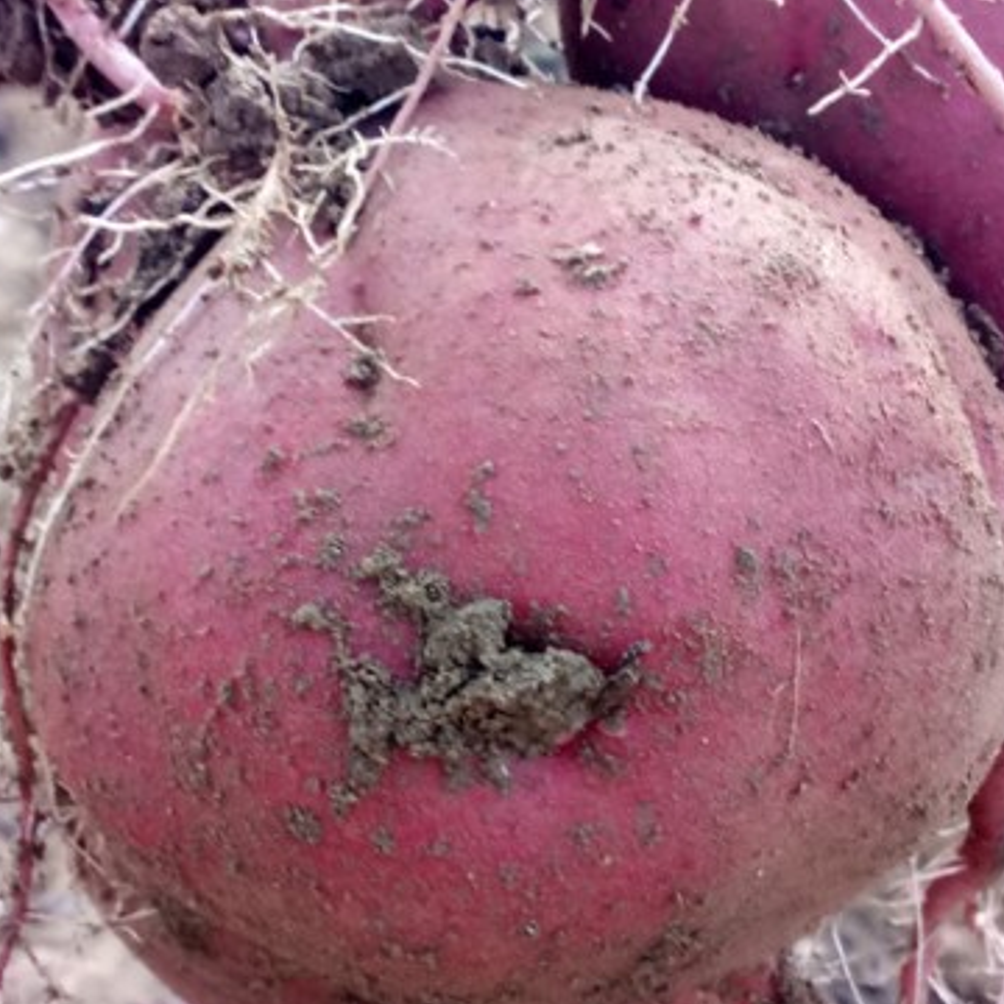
Input: Judging by the image, how wide do you think the large round sweet potato at x=531, y=589 is?
[A] 7.6 cm [B] 13.7 cm [C] 4.2 cm [D] 2.3 cm
Output: B
Input: depth of the large round sweet potato at x=531, y=589
[A] 16.6 cm [B] 33.9 cm [C] 23.7 cm [D] 48.3 cm
Output: B
